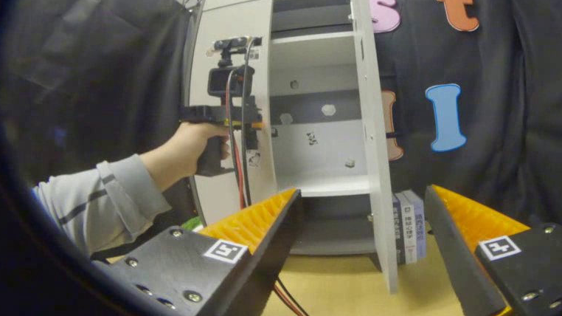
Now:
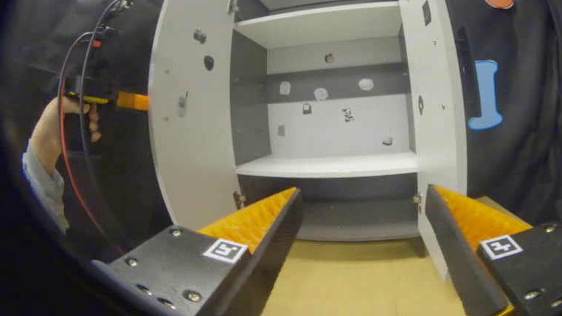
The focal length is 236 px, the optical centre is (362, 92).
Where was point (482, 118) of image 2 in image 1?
[441, 140]
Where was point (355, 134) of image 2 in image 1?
[318, 157]
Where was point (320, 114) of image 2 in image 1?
[285, 137]
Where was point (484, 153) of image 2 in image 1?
[448, 173]
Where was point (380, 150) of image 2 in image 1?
[343, 172]
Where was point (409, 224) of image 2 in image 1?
[367, 241]
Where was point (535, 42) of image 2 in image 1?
[500, 63]
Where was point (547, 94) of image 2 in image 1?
[513, 114]
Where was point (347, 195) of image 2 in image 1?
[314, 214]
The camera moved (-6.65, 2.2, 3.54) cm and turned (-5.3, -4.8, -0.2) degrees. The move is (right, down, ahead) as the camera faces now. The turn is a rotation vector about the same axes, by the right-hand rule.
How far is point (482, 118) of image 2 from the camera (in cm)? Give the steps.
Match in image 1: (441, 140)
Lens distortion: too large to triangulate
Depth: about 86.7 cm
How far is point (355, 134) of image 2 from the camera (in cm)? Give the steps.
Match in image 1: (318, 157)
Lens distortion: too large to triangulate
Depth: about 83.9 cm
